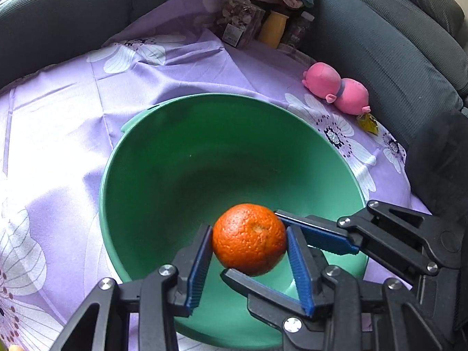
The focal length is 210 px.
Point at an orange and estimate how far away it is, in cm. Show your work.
Pixel: (249, 238)
Opposite edges: (238, 271), (261, 205)
Span in pixels = √((261 - 238)² + (271 - 205)²) = 70 px
True span ≈ 3.7 cm
Depth = focal length · true span / span in pixels = 210 · 3.7 / 70 = 11.1 cm
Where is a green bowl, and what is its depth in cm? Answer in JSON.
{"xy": [169, 144], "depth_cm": 17.8}
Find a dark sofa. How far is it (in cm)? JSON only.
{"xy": [389, 31], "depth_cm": 46.2}
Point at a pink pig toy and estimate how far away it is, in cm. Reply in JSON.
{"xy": [336, 89], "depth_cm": 43.0}
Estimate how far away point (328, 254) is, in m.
0.173
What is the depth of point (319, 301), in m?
0.065
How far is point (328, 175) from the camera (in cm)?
20.1
